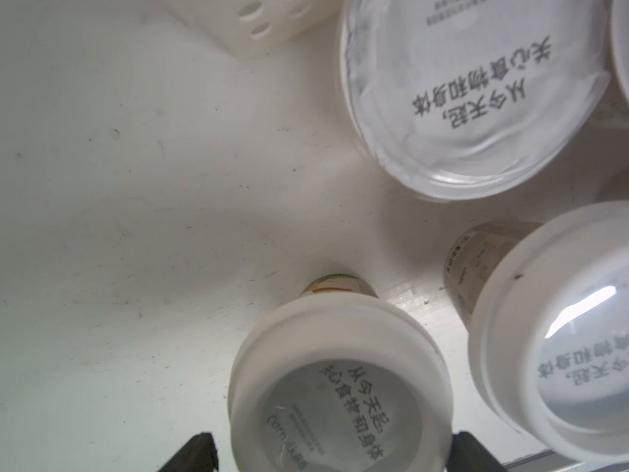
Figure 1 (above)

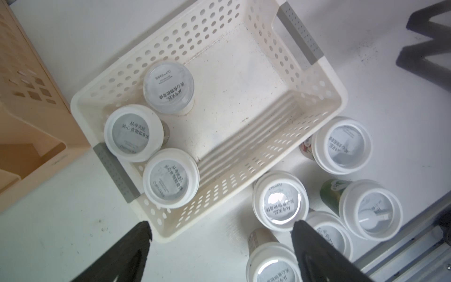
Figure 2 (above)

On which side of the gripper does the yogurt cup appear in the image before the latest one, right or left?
Right
